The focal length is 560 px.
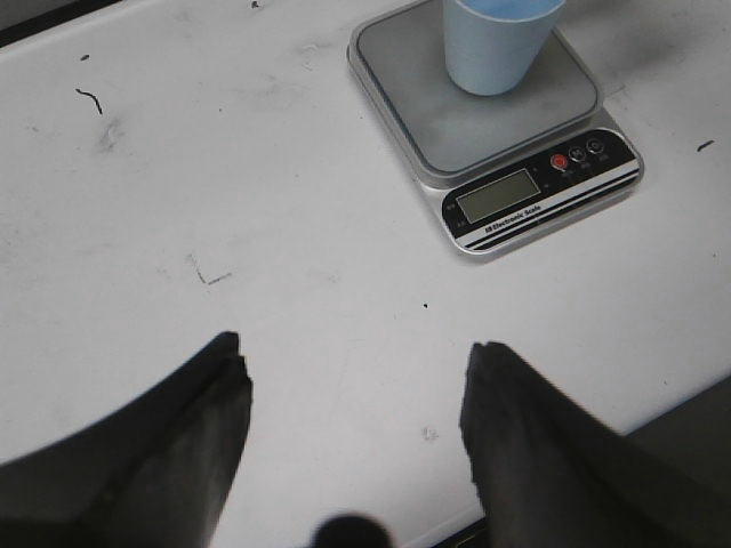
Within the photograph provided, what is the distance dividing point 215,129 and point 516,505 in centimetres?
39.3

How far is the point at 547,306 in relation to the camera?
37.0 centimetres

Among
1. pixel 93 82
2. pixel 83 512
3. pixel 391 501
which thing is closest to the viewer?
pixel 83 512

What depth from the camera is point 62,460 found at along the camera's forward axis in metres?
0.071

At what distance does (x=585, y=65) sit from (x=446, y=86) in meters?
0.101

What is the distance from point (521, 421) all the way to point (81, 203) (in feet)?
1.314

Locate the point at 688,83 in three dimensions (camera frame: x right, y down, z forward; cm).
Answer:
(24.8, -12.7, 43.5)

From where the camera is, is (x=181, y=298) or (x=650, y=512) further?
(x=181, y=298)

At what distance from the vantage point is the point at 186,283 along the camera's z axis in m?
0.386

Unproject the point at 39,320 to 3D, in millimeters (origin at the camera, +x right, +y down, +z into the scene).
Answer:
(-219, 48, 379)

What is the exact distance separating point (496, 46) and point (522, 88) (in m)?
0.069

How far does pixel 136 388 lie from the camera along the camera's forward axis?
35.9 cm

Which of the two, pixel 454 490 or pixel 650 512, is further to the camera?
pixel 454 490

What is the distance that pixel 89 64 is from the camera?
0.464m

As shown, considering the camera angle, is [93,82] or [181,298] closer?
[181,298]

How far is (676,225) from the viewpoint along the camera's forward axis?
389 mm

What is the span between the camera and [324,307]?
376 mm

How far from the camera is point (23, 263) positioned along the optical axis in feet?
1.299

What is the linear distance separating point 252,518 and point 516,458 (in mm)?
277

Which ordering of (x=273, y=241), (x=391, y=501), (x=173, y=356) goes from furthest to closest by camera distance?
(x=273, y=241)
(x=173, y=356)
(x=391, y=501)

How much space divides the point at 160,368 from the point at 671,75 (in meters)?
0.432

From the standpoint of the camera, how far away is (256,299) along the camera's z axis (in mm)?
379

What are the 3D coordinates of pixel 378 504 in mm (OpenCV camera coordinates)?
(7, 149, 328)
